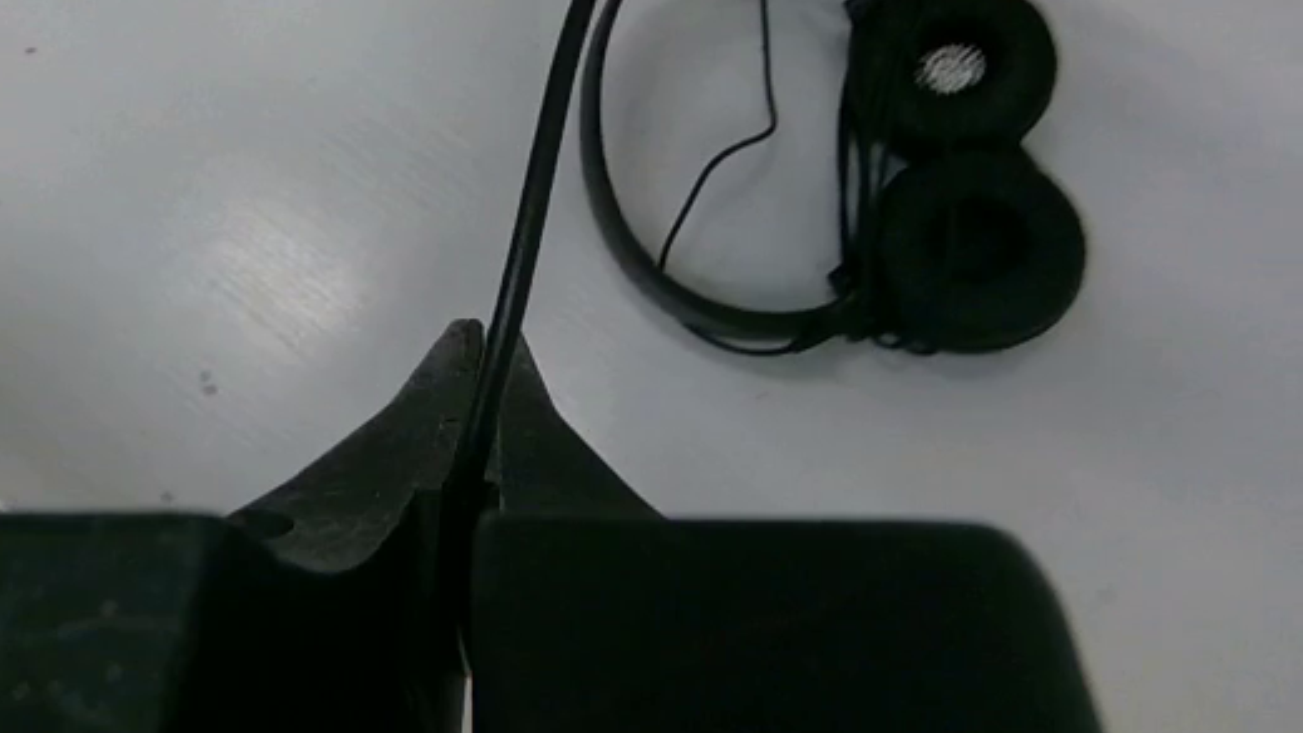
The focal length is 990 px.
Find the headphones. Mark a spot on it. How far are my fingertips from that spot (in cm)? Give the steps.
Where the fingertips would meet: at (482, 348), depth ~ 14.9 cm
Headphones: at (960, 239), depth ~ 32.3 cm
Ahead = object depth - fingertip depth = 32.3 - 14.9 = 17.4 cm
Right of the fingertips ~ 15.0 cm
Down from the fingertips ~ -1.3 cm
Total distance = sqrt(ahead**2 + right**2 + down**2) = sqrt(17.4**2 + 15.0**2 + (-1.3)**2) = 23.0 cm
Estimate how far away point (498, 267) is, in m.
0.36
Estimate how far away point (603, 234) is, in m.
0.34
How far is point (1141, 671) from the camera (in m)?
0.30
